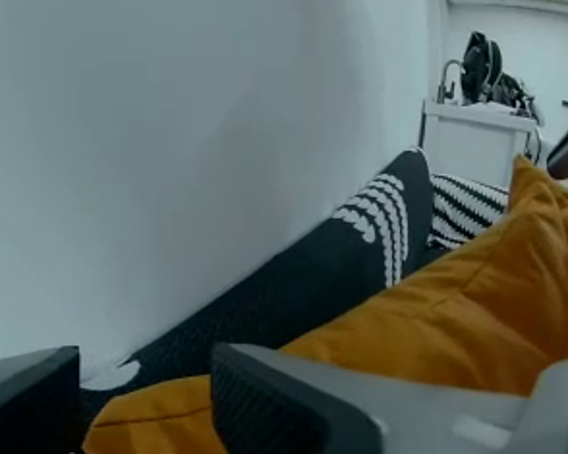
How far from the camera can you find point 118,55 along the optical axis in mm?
133

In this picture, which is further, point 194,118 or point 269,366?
point 194,118

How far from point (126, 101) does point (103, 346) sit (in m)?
0.169

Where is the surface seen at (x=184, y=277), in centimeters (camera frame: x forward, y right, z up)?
(22.6, -7.8, -4.2)

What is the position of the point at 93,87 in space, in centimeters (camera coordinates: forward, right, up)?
(12.5, -9.7, 7.8)

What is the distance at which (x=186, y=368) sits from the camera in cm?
18.7

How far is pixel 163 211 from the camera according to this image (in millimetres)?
191

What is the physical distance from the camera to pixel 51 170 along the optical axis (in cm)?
11.5

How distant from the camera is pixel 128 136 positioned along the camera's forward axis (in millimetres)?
152

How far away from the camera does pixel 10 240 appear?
0.339ft

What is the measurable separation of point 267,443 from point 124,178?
6.08 inches

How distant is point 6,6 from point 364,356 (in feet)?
0.920

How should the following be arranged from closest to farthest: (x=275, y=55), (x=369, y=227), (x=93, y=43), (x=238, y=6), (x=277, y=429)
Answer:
1. (x=277, y=429)
2. (x=93, y=43)
3. (x=238, y=6)
4. (x=275, y=55)
5. (x=369, y=227)

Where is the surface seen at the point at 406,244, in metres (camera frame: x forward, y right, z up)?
(0.635, 0.252, -0.036)

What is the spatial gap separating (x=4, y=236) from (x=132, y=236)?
82mm

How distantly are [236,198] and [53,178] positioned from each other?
0.533 ft

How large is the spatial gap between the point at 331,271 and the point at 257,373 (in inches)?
11.34

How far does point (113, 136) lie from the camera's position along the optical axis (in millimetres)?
143

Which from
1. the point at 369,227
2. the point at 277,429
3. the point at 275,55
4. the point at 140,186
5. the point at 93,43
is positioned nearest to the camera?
the point at 277,429

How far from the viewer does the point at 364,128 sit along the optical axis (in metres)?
0.540

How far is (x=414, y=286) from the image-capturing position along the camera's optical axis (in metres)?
0.260

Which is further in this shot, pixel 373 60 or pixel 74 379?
pixel 373 60

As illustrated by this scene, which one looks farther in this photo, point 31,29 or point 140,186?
point 140,186
